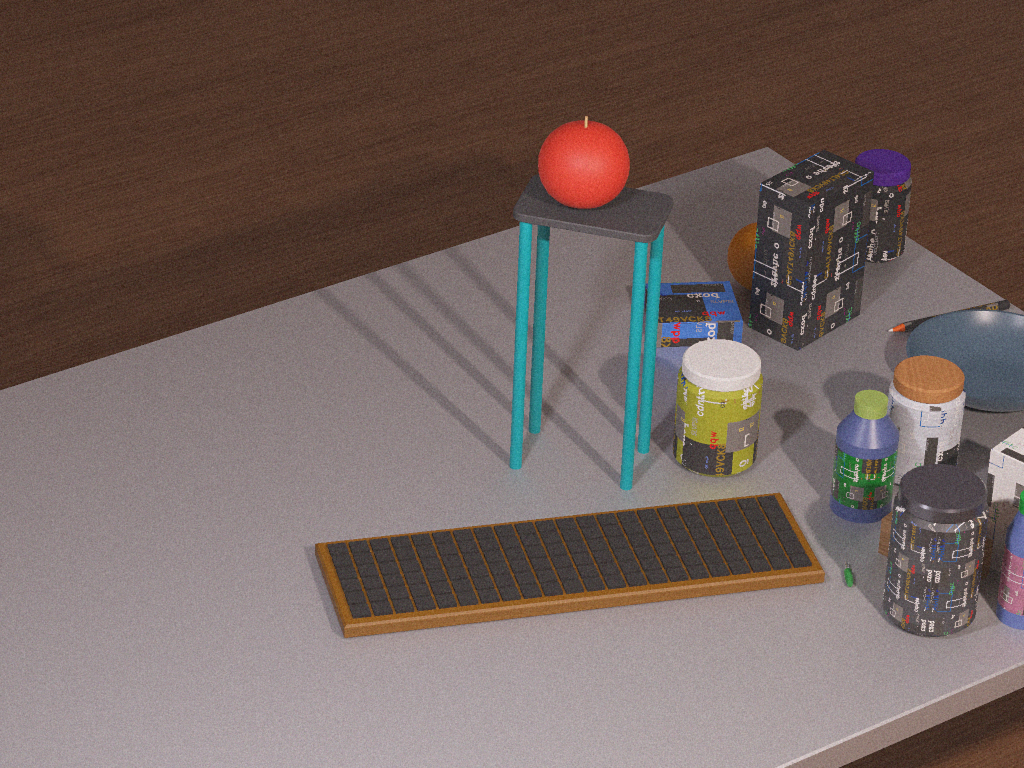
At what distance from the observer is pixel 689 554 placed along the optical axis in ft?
10.434

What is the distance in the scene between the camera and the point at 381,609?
3.092 meters

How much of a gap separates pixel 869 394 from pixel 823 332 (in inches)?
12.36

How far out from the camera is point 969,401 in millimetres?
3393

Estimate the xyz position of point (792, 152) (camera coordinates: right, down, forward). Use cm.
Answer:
(40.9, -33.8, 522.6)

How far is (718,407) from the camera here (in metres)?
3.272

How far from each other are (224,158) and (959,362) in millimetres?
1878

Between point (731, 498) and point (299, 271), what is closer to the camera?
point (731, 498)

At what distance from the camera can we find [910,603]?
309.8 cm

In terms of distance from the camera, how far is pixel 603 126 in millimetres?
3166

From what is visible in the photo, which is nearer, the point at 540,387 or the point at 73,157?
the point at 540,387

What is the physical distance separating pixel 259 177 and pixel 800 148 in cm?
79.4

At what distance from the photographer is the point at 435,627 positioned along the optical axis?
3100 mm

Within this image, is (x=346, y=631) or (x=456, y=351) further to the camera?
(x=456, y=351)

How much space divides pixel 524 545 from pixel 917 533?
35.7 cm

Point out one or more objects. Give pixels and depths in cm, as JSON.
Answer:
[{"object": "jar", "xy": [718, 408], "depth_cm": 327.2}, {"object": "keyboard", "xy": [565, 564], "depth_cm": 316.0}]

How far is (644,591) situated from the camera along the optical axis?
3.136 meters

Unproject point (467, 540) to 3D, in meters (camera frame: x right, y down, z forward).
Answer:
(-0.040, 0.139, 3.189)
